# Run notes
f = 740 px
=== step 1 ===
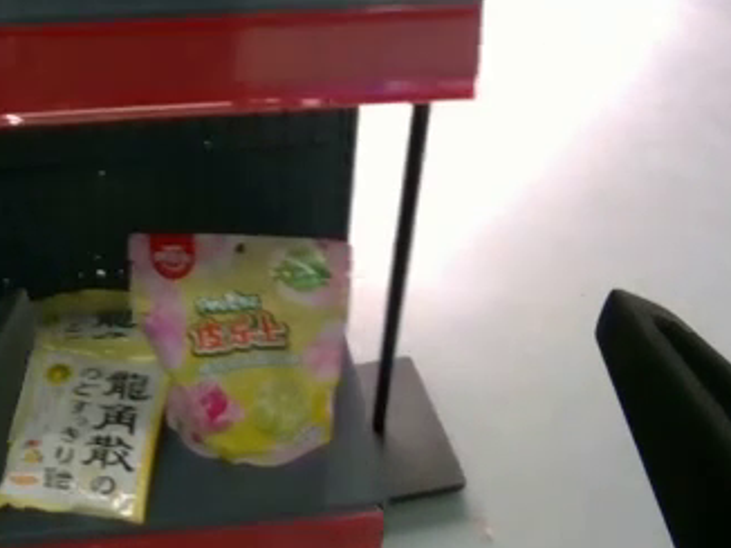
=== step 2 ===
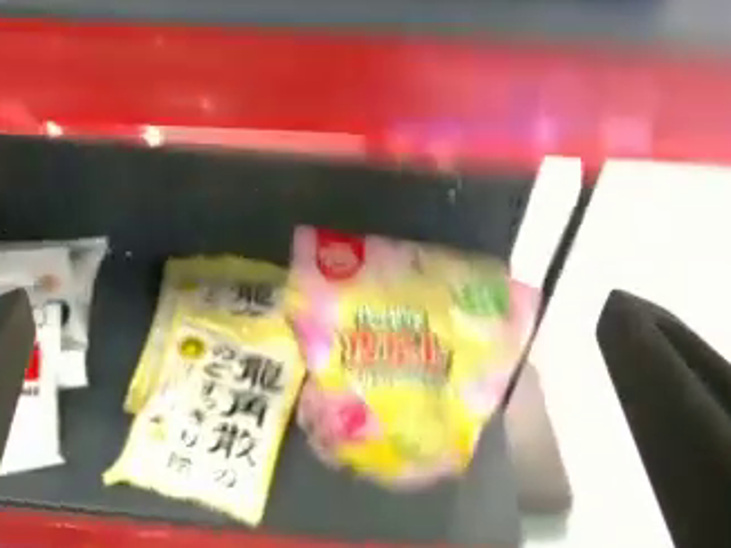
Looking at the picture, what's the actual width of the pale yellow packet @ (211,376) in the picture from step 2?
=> 4.6 in.
